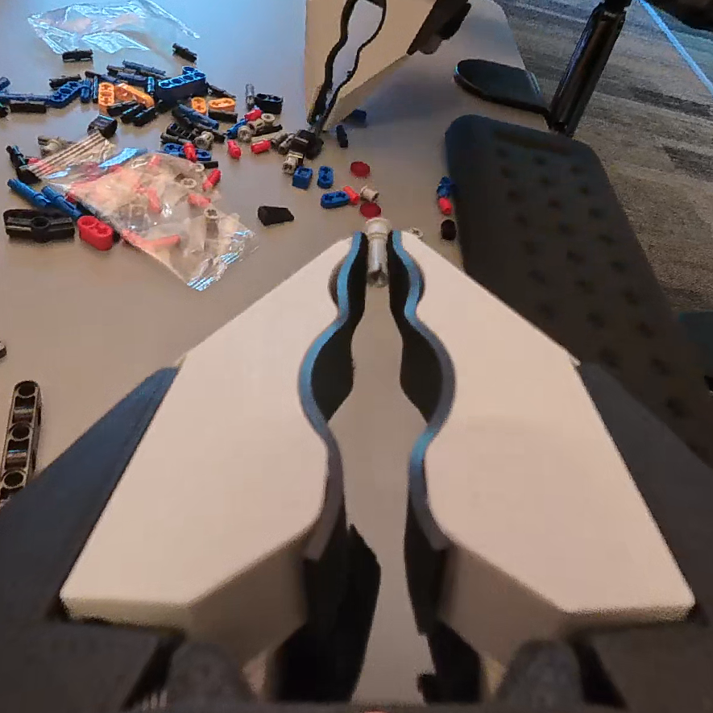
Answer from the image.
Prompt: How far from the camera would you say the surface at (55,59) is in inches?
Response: 14.1

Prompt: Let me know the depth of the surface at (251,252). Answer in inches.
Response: 11.4

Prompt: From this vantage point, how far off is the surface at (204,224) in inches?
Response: 11.4

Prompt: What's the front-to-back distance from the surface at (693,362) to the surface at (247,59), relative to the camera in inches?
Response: 5.1

